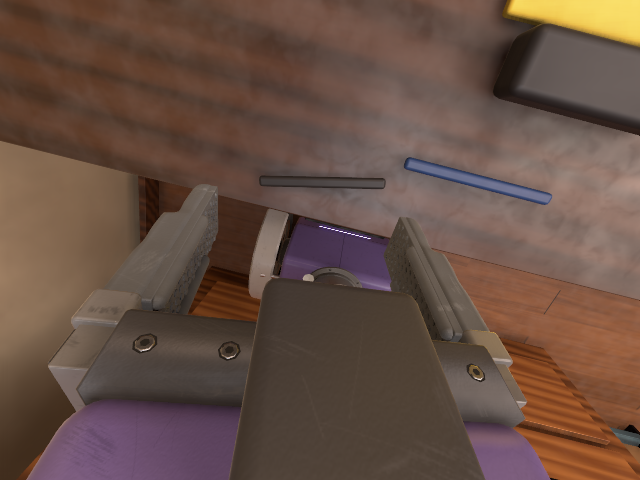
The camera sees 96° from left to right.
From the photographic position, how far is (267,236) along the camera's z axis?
89.7 centimetres

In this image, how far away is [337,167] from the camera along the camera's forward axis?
14.19 inches

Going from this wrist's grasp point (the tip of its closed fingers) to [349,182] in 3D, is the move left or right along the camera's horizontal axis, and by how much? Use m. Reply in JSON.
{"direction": "right", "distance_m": 0.043}

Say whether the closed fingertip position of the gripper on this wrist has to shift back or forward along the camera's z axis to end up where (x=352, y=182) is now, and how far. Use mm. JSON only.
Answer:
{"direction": "forward", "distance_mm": 199}

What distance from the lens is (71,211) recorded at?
2.958 feet

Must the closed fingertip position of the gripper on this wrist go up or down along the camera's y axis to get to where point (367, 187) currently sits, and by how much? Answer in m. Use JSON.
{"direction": "up", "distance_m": 0.056}

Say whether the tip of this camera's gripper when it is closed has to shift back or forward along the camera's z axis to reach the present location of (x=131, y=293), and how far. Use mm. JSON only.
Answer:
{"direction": "back", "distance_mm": 77}

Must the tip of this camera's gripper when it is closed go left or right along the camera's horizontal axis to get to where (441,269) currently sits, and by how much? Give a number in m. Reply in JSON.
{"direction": "right", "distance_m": 0.058}

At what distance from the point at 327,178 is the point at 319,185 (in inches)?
0.52

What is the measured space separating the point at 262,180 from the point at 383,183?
0.496 ft

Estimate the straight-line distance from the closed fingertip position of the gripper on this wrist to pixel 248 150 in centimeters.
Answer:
24.4

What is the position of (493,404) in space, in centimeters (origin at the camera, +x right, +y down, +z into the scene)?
(4.0, 3.8, 6.7)

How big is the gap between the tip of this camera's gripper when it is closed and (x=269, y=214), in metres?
0.792

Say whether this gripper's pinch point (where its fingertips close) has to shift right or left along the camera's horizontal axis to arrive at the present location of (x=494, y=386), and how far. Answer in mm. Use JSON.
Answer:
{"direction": "right", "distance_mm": 49}

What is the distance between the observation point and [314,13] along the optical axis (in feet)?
0.987

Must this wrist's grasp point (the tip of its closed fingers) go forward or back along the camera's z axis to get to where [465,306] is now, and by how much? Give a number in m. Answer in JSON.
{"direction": "back", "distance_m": 0.051}

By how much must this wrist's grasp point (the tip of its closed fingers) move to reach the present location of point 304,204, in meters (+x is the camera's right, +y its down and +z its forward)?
(-0.014, -0.038, 0.225)

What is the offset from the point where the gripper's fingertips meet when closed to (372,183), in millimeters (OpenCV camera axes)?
(71, -60, 197)

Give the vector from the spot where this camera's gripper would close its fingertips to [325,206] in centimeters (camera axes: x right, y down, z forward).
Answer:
(1.4, -3.5, 22.4)
